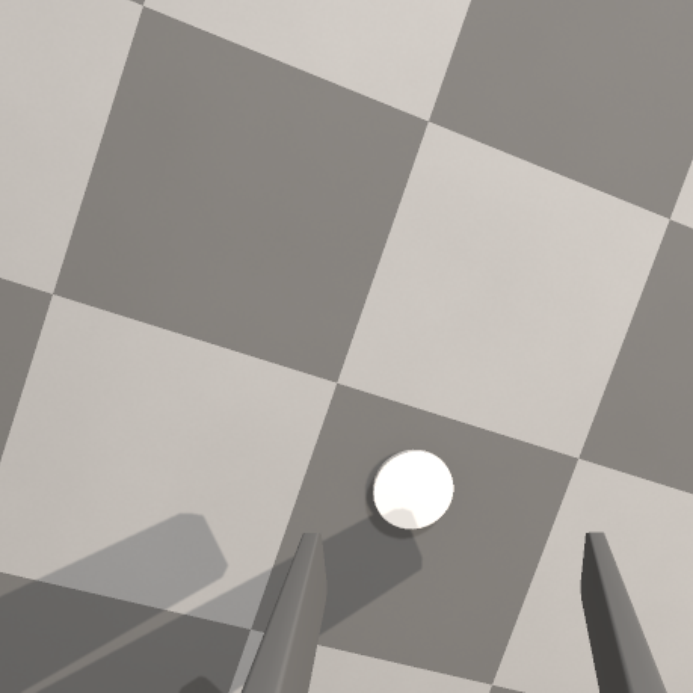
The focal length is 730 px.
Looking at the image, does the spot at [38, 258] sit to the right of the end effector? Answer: No
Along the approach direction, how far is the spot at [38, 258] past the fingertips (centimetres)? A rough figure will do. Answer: Roughly 3 cm ahead of the tips.
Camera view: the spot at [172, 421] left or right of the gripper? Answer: The answer is left.
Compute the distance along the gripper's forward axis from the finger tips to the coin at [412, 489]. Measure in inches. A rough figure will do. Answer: That'd be 1 in.
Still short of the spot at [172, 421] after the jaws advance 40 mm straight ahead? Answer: No
